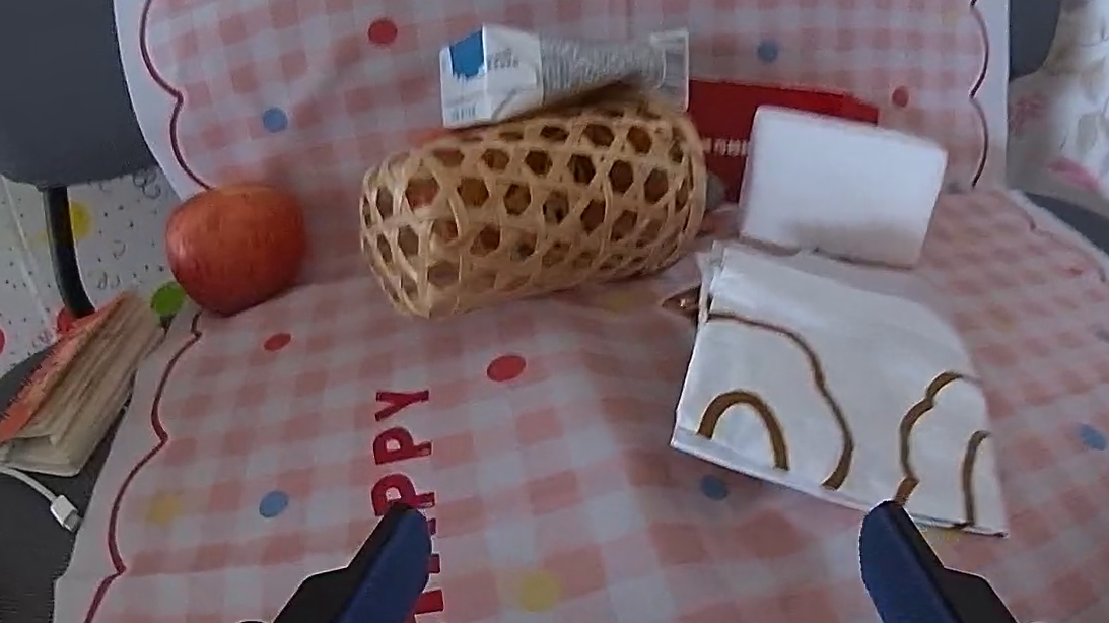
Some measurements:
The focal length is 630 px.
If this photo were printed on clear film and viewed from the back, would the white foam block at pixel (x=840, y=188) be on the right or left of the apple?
Left
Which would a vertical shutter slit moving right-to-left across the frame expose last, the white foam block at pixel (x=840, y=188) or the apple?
The apple
